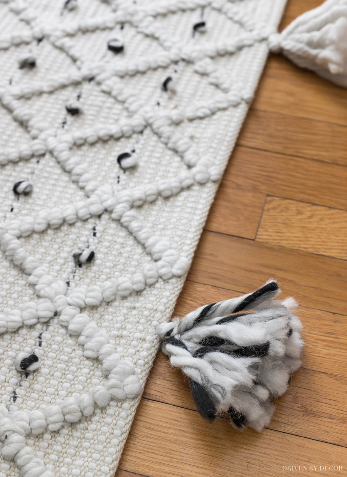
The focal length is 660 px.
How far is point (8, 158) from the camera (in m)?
0.742
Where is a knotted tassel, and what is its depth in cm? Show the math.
Position in the image: (236, 354)
Opposite edges: (195, 403), (287, 298)
Size in pixels = √((287 − 195)² + (403 − 298)²) = 140 px
Physical size ≈ 13.5 cm
Depth = focal length × physical size ÷ size in pixels = 660 × 13.5 ÷ 140 = 63.6 cm
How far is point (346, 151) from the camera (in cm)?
78.3
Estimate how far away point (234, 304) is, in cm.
65.8
